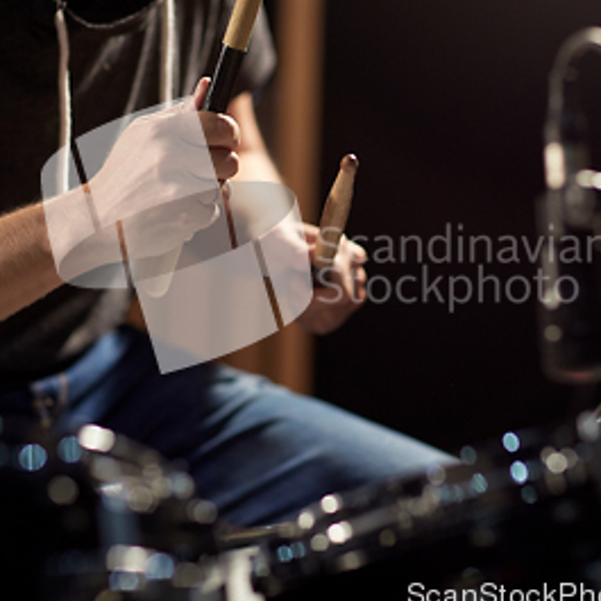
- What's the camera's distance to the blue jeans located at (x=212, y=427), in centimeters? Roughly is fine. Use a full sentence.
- Seen from the camera, the blue jeans located at (x=212, y=427) lies at a depth of 115 centimeters.
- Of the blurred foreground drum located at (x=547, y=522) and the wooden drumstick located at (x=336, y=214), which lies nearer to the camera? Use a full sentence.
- Depth-wise, of the blurred foreground drum located at (x=547, y=522) and the wooden drumstick located at (x=336, y=214), the nearer is the blurred foreground drum.
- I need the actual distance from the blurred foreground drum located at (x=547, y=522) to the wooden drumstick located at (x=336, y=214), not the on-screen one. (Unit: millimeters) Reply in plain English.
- Straight-line distance, the blurred foreground drum located at (x=547, y=522) to the wooden drumstick located at (x=336, y=214): 276 millimeters.
